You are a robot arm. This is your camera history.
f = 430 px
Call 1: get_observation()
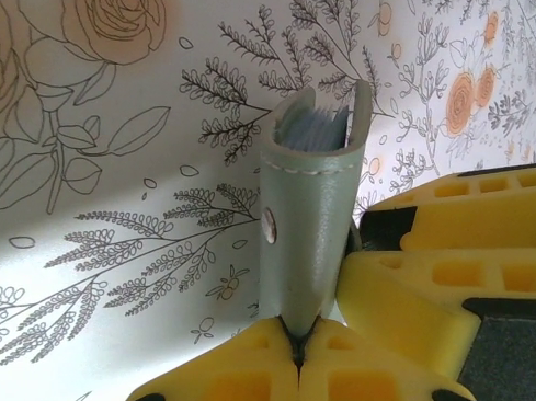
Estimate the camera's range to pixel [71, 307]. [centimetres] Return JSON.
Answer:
{"estimate_cm": 12}
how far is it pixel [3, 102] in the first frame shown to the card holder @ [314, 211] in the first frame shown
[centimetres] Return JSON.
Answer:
{"estimate_cm": 7}
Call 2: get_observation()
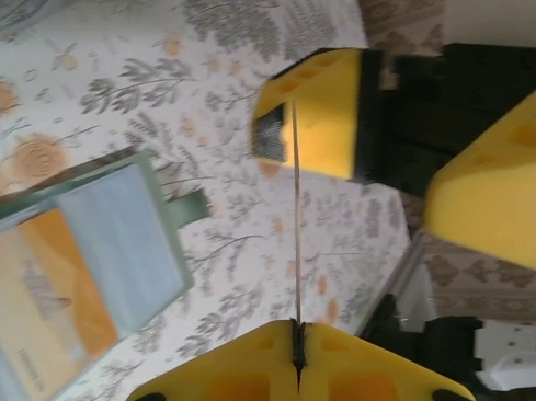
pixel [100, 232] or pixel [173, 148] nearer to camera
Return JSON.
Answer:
{"estimate": "pixel [100, 232]"}
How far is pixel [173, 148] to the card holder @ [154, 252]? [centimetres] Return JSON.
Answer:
{"estimate_cm": 8}
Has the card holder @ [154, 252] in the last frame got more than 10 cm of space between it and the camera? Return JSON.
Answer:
{"estimate": true}
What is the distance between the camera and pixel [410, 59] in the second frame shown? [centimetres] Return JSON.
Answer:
{"estimate_cm": 19}
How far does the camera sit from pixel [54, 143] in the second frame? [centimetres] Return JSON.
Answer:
{"estimate_cm": 25}
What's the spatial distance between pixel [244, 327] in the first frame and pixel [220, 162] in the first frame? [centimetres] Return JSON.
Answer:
{"estimate_cm": 7}
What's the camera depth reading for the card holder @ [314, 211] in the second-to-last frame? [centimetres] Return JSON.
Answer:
{"estimate_cm": 7}
